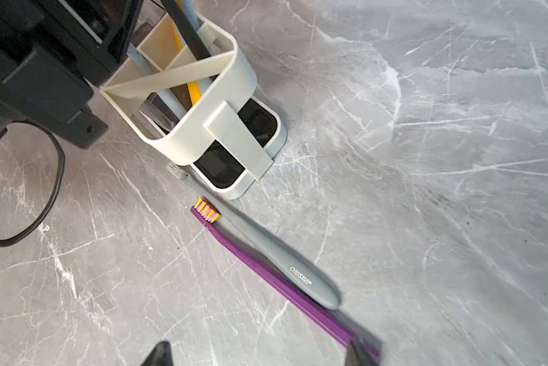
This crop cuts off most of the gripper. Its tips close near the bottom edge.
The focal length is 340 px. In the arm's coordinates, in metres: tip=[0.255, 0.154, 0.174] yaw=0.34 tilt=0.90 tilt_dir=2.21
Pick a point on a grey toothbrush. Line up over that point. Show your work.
Grey toothbrush: pixel (272, 257)
Spot straight below the gripper: (338, 334)
Error right in the picture ~ -0.048 m
Error up in the picture ~ 0.049 m
Picture right, in the arm's axes = (cos(yaw), sin(yaw)) = (cos(0.34), sin(0.34)) = (0.943, 0.333)
Picture up, in the arm's axes = (-sin(yaw), cos(yaw)) = (-0.333, 0.943)
Move = error right * picture right + error up * picture up = -0.048 * (0.943, 0.333) + 0.049 * (-0.333, 0.943) = (-0.062, 0.030) m
Target = tip + move = (0.255, 0.154) + (-0.062, 0.030) = (0.193, 0.184) m
Distance to move = sqrt((-0.062)**2 + 0.030**2) = 0.069 m
Lined up before the move (within 0.02 m)? 0.069 >= 0.02, so no
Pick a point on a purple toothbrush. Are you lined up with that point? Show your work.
Purple toothbrush: pixel (317, 312)
Spot straight below the gripper: (338, 334)
Error right in the picture ~ -0.014 m
Error up in the picture ~ 0.012 m
Picture right, in the arm's axes = (cos(yaw), sin(yaw)) = (cos(0.34), sin(0.34)) = (0.943, 0.333)
Picture up, in the arm's axes = (-sin(yaw), cos(yaw)) = (-0.333, 0.943)
Move = error right * picture right + error up * picture up = -0.014 * (0.943, 0.333) + 0.012 * (-0.333, 0.943) = (-0.017, 0.007) m
Target = tip + move = (0.255, 0.154) + (-0.017, 0.007) = (0.238, 0.161) m
Distance to move = sqrt((-0.017)**2 + 0.007**2) = 0.018 m
Lined up (within 0.02 m)? 0.018 < 0.02, so yes
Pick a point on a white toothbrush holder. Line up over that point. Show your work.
White toothbrush holder: pixel (230, 88)
Spot straight below the gripper: (338, 334)
Error right in the picture ~ -0.044 m
Error up in the picture ~ 0.132 m
Picture right, in the arm's axes = (cos(yaw), sin(yaw)) = (cos(0.34), sin(0.34)) = (0.943, 0.333)
Picture up, in the arm's axes = (-sin(yaw), cos(yaw)) = (-0.333, 0.943)
Move = error right * picture right + error up * picture up = -0.044 * (0.943, 0.333) + 0.132 * (-0.333, 0.943) = (-0.085, 0.110) m
Target = tip + move = (0.255, 0.154) + (-0.085, 0.110) = (0.170, 0.264) m
Distance to move = sqrt((-0.085)**2 + 0.110**2) = 0.139 m
Lined up before the move (within 0.02 m)? 0.139 >= 0.02, so no
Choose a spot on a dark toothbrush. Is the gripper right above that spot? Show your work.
Dark toothbrush: pixel (180, 18)
Spot straight below the gripper: (338, 334)
Error right in the picture ~ -0.061 m
Error up in the picture ~ 0.160 m
Picture right, in the arm's axes = (cos(yaw), sin(yaw)) = (cos(0.34), sin(0.34)) = (0.943, 0.333)
Picture up, in the arm's axes = (-sin(yaw), cos(yaw)) = (-0.333, 0.943)
Move = error right * picture right + error up * picture up = -0.061 * (0.943, 0.333) + 0.160 * (-0.333, 0.943) = (-0.111, 0.131) m
Target = tip + move = (0.255, 0.154) + (-0.111, 0.131) = (0.144, 0.285) m
Distance to move = sqrt((-0.111)**2 + 0.131**2) = 0.172 m
Lined up (within 0.02 m)? 0.172 >= 0.02, so no
